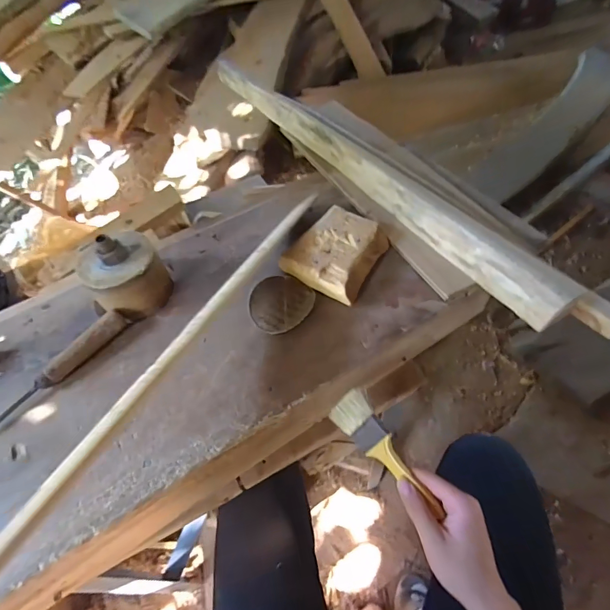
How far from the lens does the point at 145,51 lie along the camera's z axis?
1.964 m

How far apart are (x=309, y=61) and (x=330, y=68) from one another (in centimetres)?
11.8

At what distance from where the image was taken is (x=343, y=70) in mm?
2135

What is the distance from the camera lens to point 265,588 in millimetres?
485

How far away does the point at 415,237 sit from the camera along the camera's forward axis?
0.565 meters

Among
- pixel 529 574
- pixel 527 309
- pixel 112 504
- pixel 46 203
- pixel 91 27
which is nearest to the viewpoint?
pixel 112 504

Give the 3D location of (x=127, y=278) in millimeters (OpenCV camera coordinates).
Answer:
(-225, -34, 496)

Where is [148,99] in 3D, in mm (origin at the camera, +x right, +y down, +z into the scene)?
(-834, -1094, 2085)

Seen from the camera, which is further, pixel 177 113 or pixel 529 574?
pixel 177 113

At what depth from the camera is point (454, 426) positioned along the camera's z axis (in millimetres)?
1131

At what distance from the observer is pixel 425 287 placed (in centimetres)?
53.0

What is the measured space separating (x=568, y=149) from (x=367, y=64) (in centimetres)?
112.8

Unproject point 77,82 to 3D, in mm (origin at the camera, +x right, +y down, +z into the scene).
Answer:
(-1040, -1014, 1785)

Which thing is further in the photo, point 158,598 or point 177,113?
point 177,113

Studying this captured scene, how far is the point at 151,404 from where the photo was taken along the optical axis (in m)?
0.465

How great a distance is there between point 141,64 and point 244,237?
75.26 inches

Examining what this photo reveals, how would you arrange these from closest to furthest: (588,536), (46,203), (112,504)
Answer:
(112,504) < (588,536) < (46,203)

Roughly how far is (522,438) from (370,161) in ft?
2.985

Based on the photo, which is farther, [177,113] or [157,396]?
[177,113]

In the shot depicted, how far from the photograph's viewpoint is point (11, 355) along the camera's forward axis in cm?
52.8

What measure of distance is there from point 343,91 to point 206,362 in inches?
81.50

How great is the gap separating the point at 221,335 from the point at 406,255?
278mm

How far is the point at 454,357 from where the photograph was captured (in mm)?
1305
